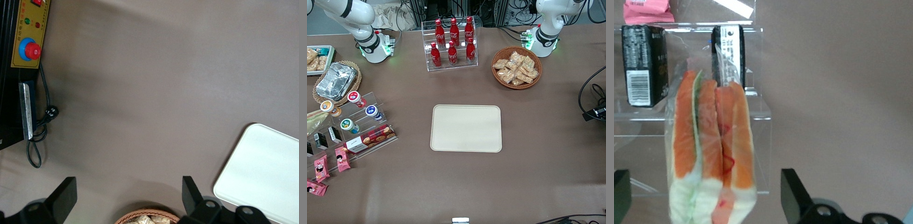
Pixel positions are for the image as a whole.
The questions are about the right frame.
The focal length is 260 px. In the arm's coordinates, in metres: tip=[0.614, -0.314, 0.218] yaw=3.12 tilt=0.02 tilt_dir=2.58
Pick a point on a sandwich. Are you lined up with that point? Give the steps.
Sandwich: at (708, 156)
Going straight down, the gripper lands at: (708, 172)
Gap right in the picture ≈ 0.002 m
Gap up in the picture ≈ 0.017 m
Picture right, in the arm's axes = (cos(yaw), sin(yaw)) = (cos(3.12), sin(3.12)) = (-1.000, 0.022)
Picture up, in the arm's axes = (-sin(yaw), cos(yaw)) = (-0.022, -1.000)
Move = gap right × picture right + gap up × picture up = 0.002 × (-1.000, 0.022) + 0.017 × (-0.022, -1.000) = (-0.002, -0.017) m
Target = tip + move = (0.614, -0.314) + (-0.002, -0.017) = (0.612, -0.331) m
Length of the move = √((-0.002)² + (-0.017)²) = 0.017 m
Lined up (within 0.02 m)? 0.017 < 0.02, so yes
